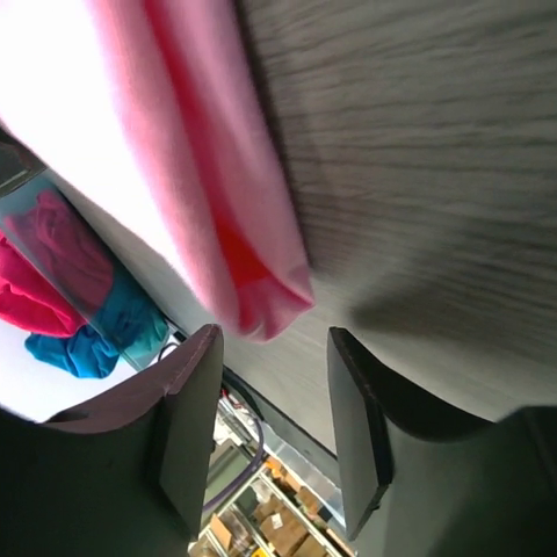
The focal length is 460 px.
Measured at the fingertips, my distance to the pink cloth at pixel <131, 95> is 85 millimeters.
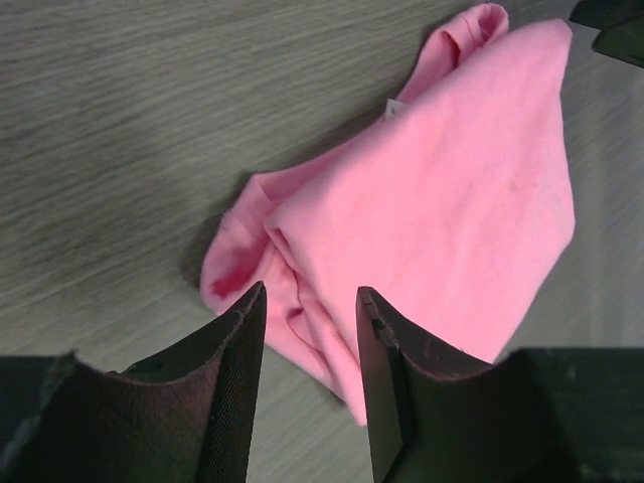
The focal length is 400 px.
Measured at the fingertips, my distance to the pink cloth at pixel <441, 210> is 114 millimeters.
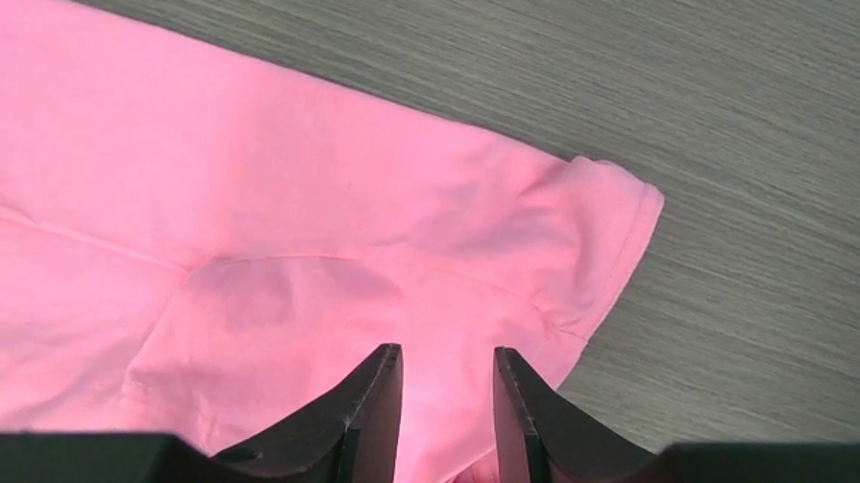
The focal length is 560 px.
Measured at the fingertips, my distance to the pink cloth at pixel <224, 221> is 196 millimeters.
